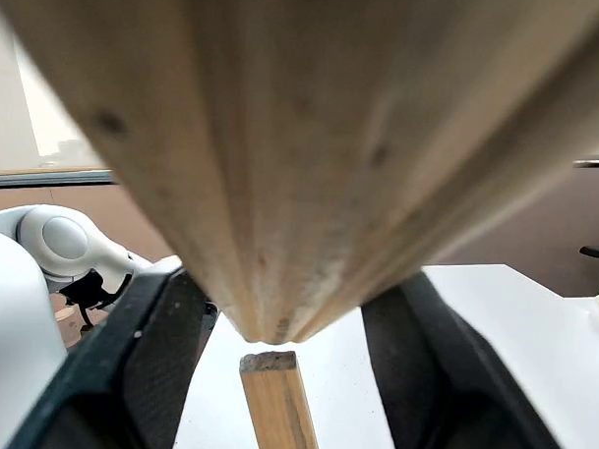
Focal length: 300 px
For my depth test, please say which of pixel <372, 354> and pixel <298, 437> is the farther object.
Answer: Pixel <298, 437>.
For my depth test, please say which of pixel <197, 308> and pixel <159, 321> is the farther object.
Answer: Pixel <197, 308>.
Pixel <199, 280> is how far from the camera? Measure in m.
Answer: Approximately 0.070 metres.
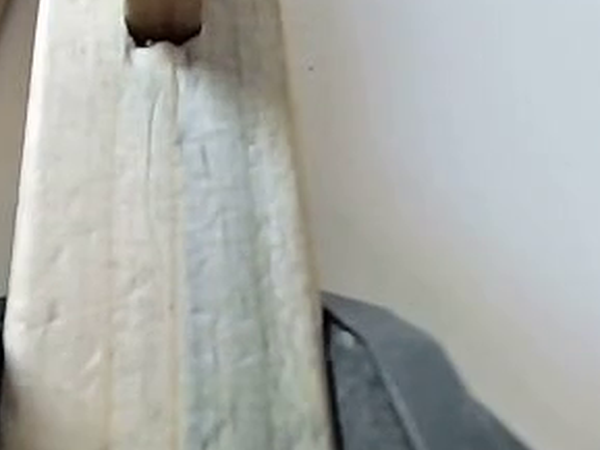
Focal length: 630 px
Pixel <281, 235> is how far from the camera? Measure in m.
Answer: Approximately 0.085 metres.
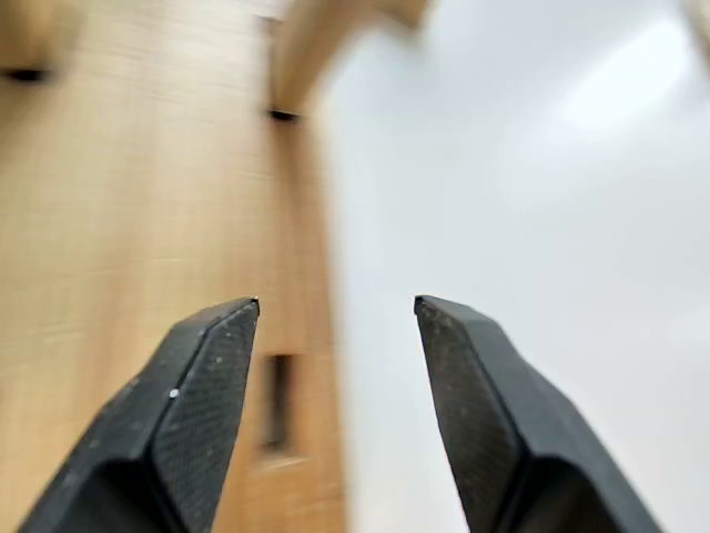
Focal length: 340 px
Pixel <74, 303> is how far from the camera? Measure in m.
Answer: Approximately 0.106 metres.
